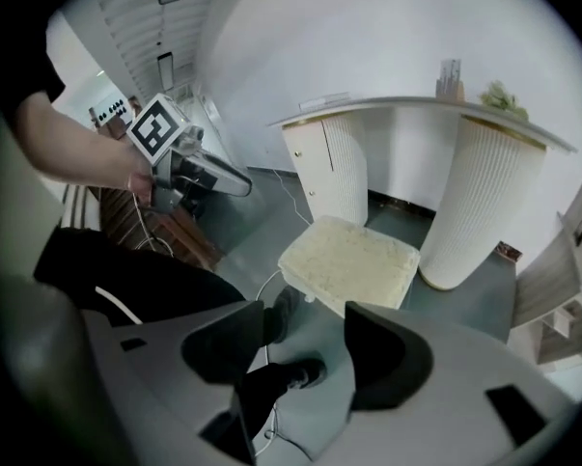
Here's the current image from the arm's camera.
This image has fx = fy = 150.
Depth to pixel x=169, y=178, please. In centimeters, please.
The depth is 15.1 centimeters.
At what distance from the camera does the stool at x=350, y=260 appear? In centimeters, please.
Its depth is about 40.5 centimeters.
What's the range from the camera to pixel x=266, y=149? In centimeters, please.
Looks like 188.6 centimeters.
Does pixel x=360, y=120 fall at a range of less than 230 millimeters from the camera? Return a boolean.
false
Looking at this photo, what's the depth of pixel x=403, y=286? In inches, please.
That's 12.3 inches.
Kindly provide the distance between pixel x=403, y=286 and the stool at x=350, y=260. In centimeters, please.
The distance is about 16.5 centimeters.
